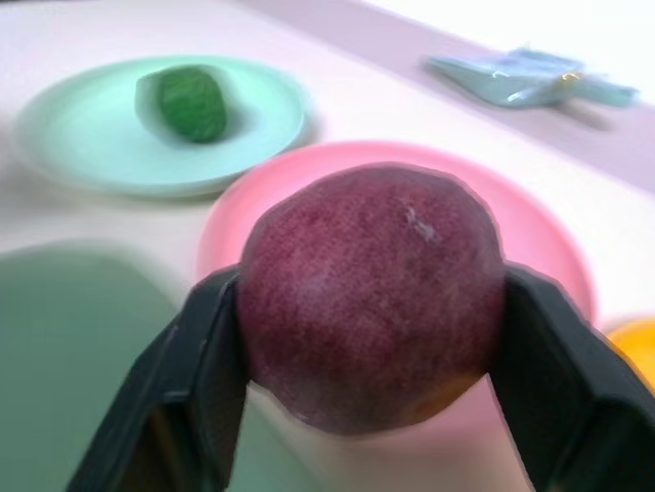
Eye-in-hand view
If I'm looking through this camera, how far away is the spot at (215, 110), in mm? About 289 mm.
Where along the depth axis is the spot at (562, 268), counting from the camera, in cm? About 21.0 cm.
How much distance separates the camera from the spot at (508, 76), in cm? About 41.3 cm.
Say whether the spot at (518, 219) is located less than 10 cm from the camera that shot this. No.
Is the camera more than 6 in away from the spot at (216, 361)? No.
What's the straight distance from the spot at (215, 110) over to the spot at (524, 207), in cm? About 21.7 cm.
